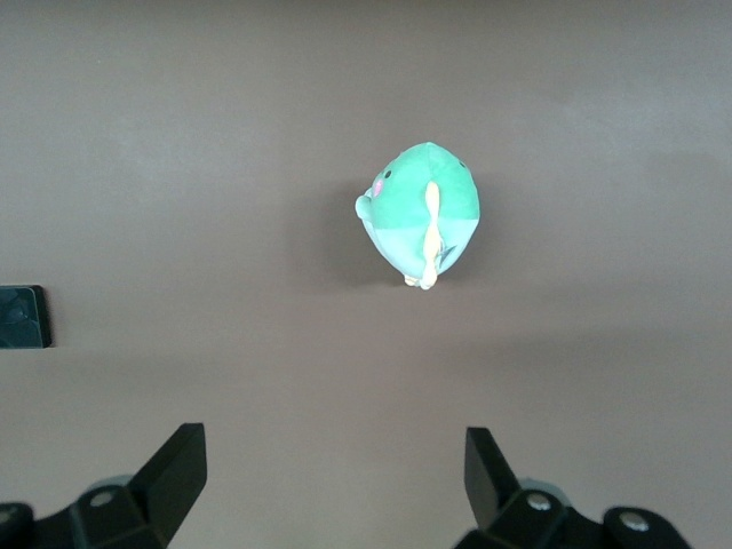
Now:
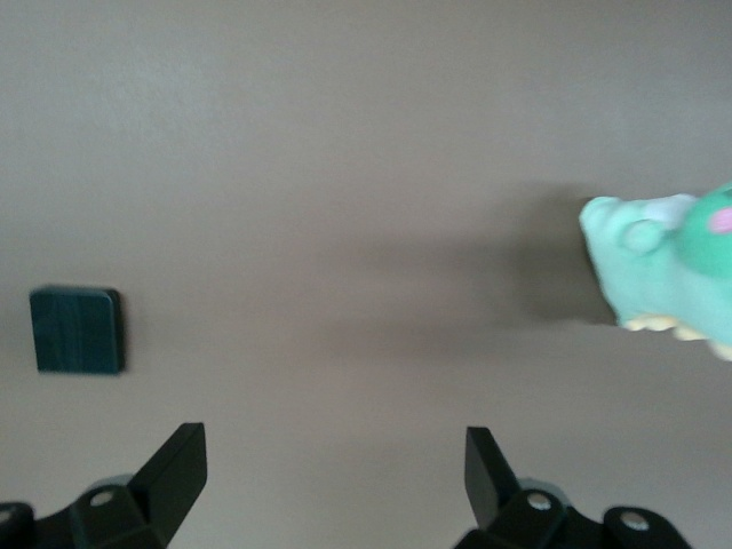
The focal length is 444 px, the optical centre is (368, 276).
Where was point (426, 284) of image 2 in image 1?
[256, 264]
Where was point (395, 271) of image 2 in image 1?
[232, 257]
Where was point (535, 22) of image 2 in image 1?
[303, 69]
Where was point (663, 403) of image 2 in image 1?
[467, 348]
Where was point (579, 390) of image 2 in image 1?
[393, 341]
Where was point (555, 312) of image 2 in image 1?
[360, 279]
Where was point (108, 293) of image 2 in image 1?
[32, 288]
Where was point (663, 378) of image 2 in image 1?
[462, 326]
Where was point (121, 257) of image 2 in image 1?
[41, 263]
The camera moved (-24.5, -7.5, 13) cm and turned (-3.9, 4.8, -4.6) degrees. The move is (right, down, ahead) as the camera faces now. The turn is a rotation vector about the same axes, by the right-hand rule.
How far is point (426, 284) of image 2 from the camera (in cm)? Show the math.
In image 1: (256, 264)
Lens distortion: small
Without the rotation = (256, 264) rotated by (3.9, -4.8, 4.6) degrees = (217, 222)
Shift in x = 217 − 426 = -209 px
Pixels from centre = 217 − 368 = -151 px
Depth = (focal length × move right − pixels from centre × move ahead) / shift = (444 × (-24.5) − (-151) × 13) / (-209) = (-10878 − (-1963)) / (-209) = -8915 / (-209) = 42.7 cm
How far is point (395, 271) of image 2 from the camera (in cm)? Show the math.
In image 1: (232, 257)
Lens distortion: small
Without the rotation = (232, 257) rotated by (3.9, -4.8, 4.6) degrees = (192, 213)
Shift in x = 192 − 395 = -203 px
Pixels from centre = 192 − 368 = -176 px
Depth = (focal length × move right − pixels from centre × move ahead) / shift = (444 × (-24.5) − (-176) × 13) / (-203) = (-10878 − (-2288)) / (-203) = -8590 / (-203) = 42.3 cm
